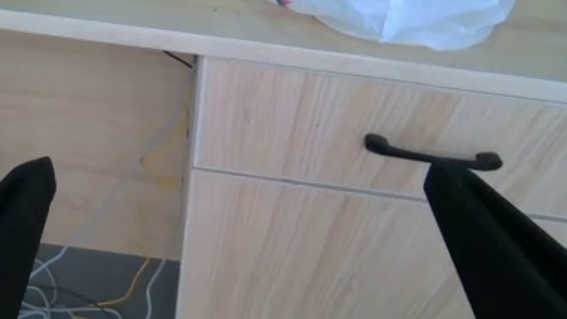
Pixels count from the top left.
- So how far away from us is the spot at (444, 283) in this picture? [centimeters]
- 60.6cm
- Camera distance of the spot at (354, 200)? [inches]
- 20.1in
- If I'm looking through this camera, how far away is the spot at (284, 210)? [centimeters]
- 51.6cm
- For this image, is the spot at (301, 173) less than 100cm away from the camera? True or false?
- true
